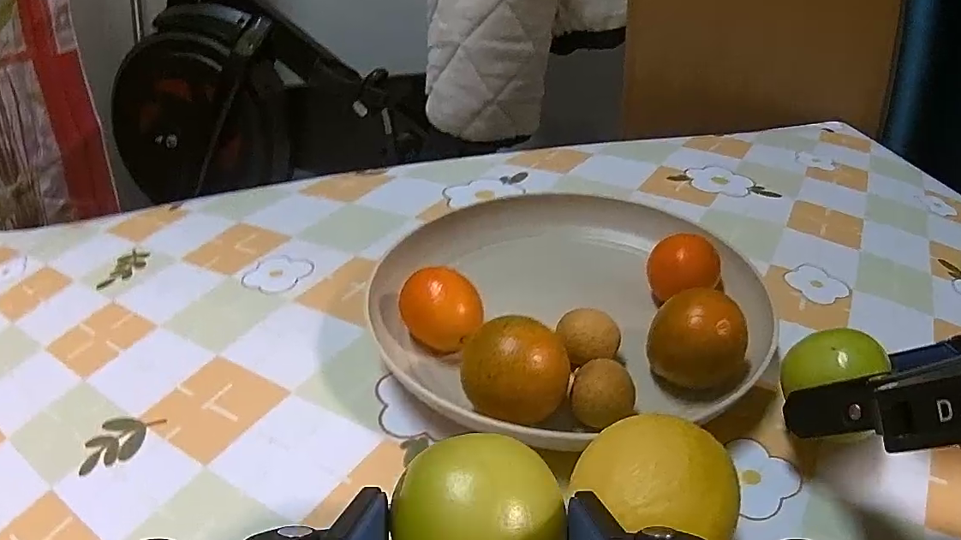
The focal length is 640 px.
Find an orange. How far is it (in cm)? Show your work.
Position in the image: (438, 304)
Opposite edges: (412, 336), (465, 278)
Apparent size = √((465 - 412)² + (336 - 278)²) = 79 px
Physical size ≈ 3.7 cm
Distance = focal length × physical size / apparent size = 640 × 3.7 / 79 = 30.0 cm
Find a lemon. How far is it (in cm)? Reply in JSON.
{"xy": [658, 470], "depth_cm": 18.5}
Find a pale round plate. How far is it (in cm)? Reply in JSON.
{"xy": [539, 258], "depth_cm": 35.9}
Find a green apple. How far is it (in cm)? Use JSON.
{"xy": [477, 508], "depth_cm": 14.1}
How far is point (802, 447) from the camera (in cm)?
25.1
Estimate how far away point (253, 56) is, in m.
1.052
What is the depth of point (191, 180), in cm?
125.5
